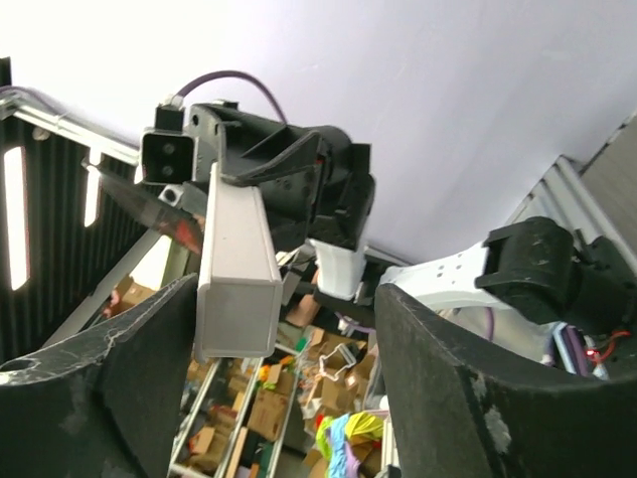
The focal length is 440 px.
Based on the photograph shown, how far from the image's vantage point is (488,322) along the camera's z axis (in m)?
0.69

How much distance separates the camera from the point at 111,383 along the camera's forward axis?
0.08 m

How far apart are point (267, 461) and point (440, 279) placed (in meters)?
3.53

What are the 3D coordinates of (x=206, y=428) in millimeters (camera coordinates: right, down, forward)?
(-925, 1561, 3525)

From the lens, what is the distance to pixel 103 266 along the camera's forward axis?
431.3 centimetres

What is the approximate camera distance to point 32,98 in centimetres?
77.2

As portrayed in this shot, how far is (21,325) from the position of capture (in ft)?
11.35

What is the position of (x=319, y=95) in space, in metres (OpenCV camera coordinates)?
(0.000, -0.230, 0.697)

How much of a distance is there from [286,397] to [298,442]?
39.6 centimetres

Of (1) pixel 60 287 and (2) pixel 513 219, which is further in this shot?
(1) pixel 60 287

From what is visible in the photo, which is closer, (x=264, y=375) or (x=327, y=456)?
(x=327, y=456)

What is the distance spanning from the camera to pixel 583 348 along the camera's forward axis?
0.50m

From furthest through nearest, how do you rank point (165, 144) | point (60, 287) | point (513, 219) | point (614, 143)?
point (60, 287) > point (513, 219) > point (614, 143) > point (165, 144)

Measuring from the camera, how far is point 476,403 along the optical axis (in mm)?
71

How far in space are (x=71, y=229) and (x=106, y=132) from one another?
3295 millimetres

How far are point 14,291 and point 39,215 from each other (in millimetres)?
627

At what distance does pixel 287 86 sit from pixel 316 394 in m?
3.37

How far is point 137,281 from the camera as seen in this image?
4.28 metres

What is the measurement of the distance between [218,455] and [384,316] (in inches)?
148.63

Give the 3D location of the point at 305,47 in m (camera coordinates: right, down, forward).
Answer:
(-0.021, -0.290, 0.660)

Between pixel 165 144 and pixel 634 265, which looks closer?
pixel 165 144

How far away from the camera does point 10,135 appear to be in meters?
2.49

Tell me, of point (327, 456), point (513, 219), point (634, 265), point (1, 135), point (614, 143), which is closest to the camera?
point (634, 265)
